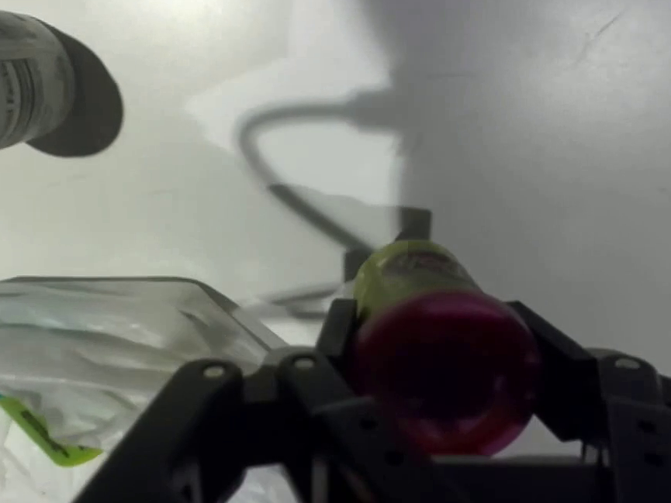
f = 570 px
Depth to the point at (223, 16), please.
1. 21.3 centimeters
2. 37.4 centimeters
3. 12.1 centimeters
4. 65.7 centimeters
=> 1.
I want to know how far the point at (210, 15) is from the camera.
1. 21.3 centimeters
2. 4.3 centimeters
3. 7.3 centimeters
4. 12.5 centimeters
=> 1.
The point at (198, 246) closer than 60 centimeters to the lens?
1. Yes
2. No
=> 1.
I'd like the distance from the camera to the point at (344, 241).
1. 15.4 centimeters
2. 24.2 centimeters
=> 2.
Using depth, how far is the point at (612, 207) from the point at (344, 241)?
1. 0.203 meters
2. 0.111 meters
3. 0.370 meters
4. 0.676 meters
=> 2.
